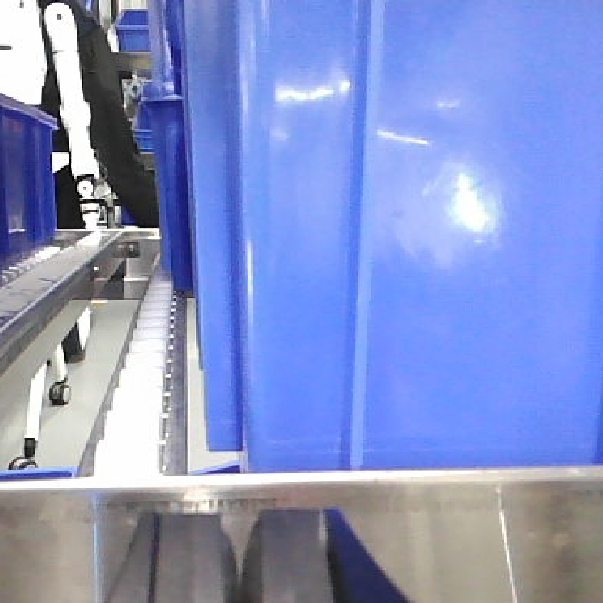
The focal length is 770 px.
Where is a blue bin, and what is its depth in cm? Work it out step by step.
Location: (3, 142)
Endpoints: (5, 98), (5, 264)
Span in the image = 264 − 98 = 166 px
Physical span ≈ 16.7 cm
Depth = focal length × physical span ÷ span in the image = 770 × 16.7 ÷ 166 = 77.5 cm
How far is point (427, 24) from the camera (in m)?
0.182
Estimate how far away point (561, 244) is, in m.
0.197
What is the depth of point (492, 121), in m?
0.189
